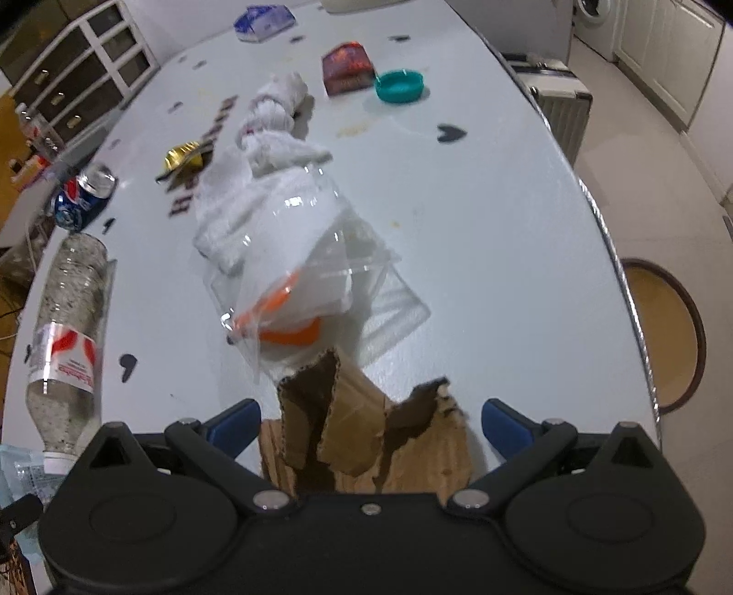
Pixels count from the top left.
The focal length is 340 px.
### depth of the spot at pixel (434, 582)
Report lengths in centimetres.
I'd say 3.7 centimetres.

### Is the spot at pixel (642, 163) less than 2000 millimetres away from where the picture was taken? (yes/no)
Yes.

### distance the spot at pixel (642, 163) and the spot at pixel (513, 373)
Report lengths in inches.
They're about 64.9 inches apart.

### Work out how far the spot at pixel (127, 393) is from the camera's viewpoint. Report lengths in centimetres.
That's 21.3 centimetres.

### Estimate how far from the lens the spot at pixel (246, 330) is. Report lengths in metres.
The camera is 0.172 metres from the spot at pixel (246, 330).

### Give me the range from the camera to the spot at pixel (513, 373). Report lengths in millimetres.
Close to 172 millimetres.

